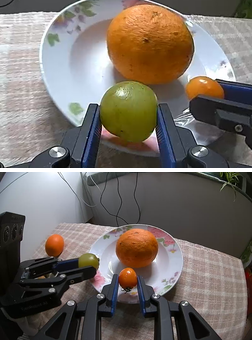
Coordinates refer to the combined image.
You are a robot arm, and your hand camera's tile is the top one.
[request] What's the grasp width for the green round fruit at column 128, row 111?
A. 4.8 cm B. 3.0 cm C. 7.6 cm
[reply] B. 3.0 cm
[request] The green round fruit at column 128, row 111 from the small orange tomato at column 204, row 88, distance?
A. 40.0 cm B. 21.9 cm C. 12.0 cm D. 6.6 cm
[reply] D. 6.6 cm
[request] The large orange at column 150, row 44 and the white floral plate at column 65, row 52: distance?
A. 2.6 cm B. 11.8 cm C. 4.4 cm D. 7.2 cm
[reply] D. 7.2 cm
